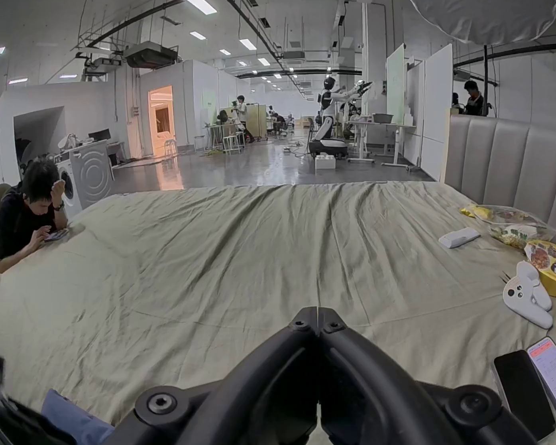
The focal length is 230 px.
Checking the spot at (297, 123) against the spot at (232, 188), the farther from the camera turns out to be the spot at (297, 123).
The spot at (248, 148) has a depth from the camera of 5.9 m.
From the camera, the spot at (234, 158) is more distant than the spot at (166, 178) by 0.9 m.
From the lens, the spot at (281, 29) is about 5.6 m away.
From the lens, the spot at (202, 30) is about 5.2 m away.
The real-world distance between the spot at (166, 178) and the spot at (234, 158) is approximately 1.6 m.
